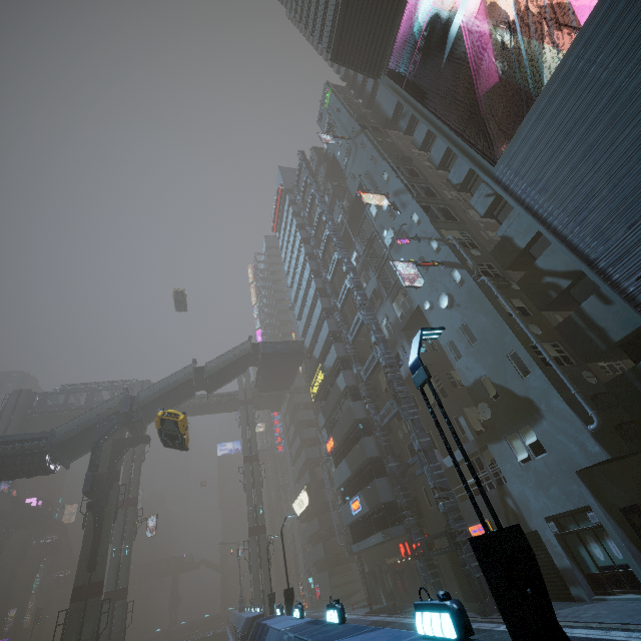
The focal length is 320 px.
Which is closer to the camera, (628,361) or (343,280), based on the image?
(628,361)

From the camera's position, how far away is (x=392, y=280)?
25719 mm

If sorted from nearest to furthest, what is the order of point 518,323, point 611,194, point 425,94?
point 611,194
point 518,323
point 425,94

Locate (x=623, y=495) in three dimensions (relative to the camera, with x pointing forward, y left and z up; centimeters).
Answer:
(1264, -1195, -689)

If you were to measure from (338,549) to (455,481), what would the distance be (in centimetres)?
2918

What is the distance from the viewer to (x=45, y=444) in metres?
28.3

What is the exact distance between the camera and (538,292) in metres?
15.6

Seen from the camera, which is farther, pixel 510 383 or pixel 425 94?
pixel 425 94

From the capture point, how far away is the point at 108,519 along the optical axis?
3022 centimetres

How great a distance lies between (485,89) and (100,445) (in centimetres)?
5211

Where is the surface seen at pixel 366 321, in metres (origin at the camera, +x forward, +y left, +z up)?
(25.19, -3.58, -0.04)

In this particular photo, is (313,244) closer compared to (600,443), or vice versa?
(600,443)

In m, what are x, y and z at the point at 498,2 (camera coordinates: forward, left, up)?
(32.66, -18.11, 32.40)

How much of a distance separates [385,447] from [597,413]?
13.7 m

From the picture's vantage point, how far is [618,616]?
10172mm

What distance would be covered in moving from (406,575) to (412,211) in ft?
89.7

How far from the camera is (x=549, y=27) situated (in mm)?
27656

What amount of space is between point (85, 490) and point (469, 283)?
33.0 metres

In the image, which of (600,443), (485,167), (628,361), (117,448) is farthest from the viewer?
(117,448)

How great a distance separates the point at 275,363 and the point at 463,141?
108 feet

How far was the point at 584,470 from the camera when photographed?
13.0 m

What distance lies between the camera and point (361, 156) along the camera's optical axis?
30234 millimetres

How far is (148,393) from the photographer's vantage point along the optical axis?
3359 cm
